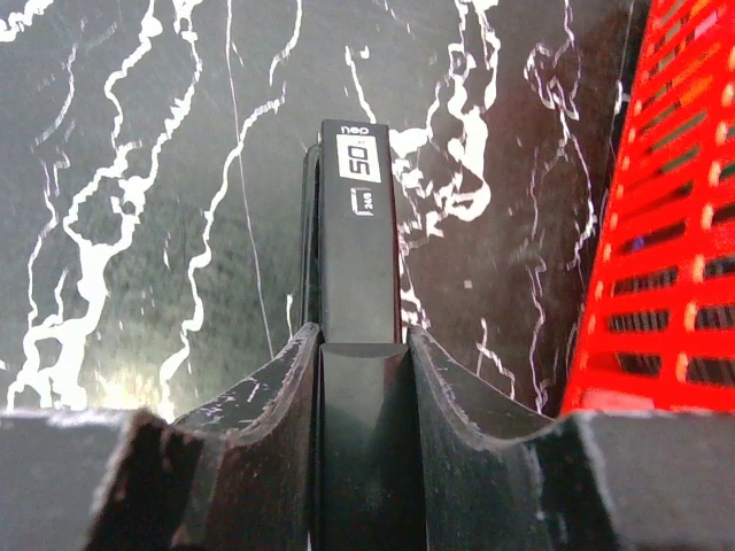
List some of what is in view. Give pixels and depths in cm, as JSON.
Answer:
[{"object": "stapler", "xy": [358, 230], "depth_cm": 14.2}]

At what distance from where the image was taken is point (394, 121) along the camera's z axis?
0.194 meters

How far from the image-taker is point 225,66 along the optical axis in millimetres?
183

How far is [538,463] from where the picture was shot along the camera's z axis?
0.045m

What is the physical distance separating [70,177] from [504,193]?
0.174 meters

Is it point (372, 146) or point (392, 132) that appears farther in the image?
point (392, 132)

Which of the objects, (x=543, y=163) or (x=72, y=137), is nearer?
(x=72, y=137)

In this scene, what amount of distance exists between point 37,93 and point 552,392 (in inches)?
9.28

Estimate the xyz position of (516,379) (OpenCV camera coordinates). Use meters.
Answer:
(0.060, 0.041, 0.188)

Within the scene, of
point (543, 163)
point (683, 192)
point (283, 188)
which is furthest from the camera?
point (543, 163)

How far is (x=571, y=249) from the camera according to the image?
0.659 feet

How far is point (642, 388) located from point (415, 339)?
0.070m

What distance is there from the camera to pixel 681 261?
0.442 ft

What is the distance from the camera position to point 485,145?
200 millimetres

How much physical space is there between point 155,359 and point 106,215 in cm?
5.7

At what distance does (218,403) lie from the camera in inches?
3.29

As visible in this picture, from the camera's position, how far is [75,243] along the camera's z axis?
16.3cm

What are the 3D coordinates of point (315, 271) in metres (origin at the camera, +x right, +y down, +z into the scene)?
(-0.022, -0.003, 0.175)
